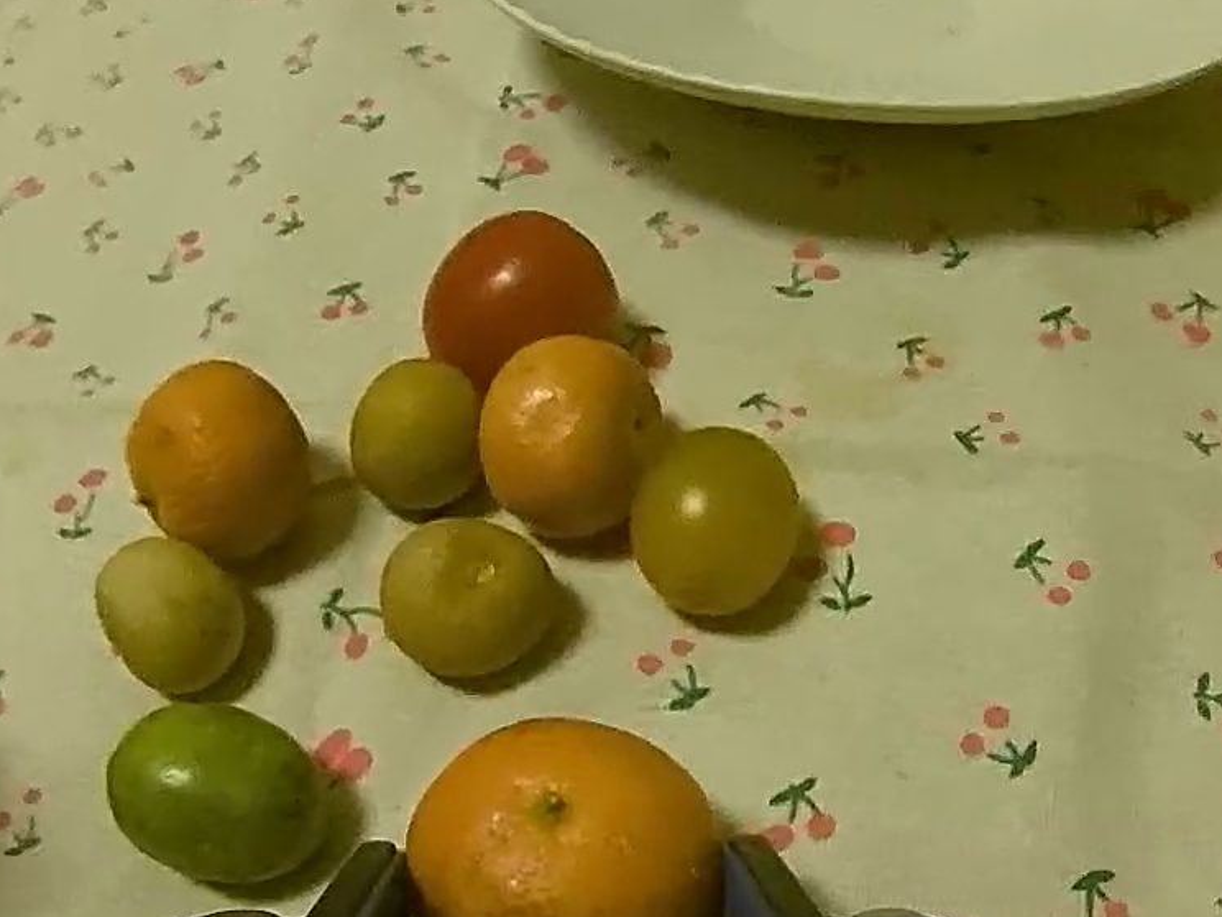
**Which appears later when sweeping across the photo from left to right, the green fruit at x=212, y=789 or the large orange at x=559, y=848?**
The large orange

**An arrow drawn on the photo from the green fruit at x=212, y=789 to the large orange at x=559, y=848 points which way horizontally, right or left?**
Right

